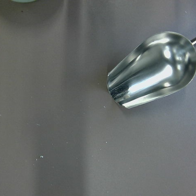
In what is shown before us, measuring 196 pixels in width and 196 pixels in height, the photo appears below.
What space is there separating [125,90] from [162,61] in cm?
7.7

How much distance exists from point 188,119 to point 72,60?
0.756 ft

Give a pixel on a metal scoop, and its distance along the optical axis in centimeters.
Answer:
(152,70), 31.8 centimeters

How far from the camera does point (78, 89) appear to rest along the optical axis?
342mm

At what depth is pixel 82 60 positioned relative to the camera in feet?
1.128

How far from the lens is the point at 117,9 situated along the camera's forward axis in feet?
1.138

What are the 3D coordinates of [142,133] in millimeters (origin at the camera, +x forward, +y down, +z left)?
(336, 63, -78)

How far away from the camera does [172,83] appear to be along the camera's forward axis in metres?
0.313

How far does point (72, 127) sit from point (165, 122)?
0.543 feet

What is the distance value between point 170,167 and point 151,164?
32 millimetres

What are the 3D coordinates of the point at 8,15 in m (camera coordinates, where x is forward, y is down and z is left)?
(0.350, -0.155, 0.168)

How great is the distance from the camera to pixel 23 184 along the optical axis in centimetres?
33.6

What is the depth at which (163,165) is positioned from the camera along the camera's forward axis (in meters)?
0.334

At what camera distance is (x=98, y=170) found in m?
0.335

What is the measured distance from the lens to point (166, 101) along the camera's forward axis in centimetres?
33.8
